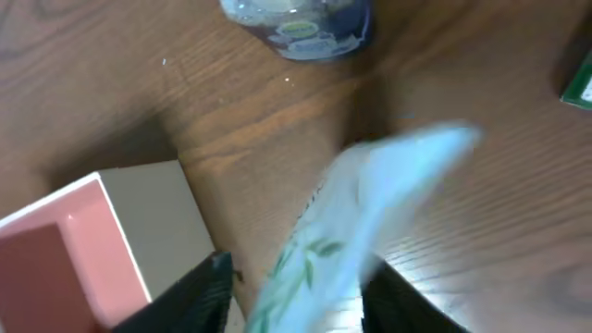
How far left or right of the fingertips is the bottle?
Right 0.010 m
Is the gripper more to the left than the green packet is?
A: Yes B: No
A
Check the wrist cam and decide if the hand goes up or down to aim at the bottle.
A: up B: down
A
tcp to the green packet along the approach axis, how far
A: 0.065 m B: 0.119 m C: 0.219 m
B
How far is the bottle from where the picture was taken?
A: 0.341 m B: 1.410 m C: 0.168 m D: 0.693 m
C
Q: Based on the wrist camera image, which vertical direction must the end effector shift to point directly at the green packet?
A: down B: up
B
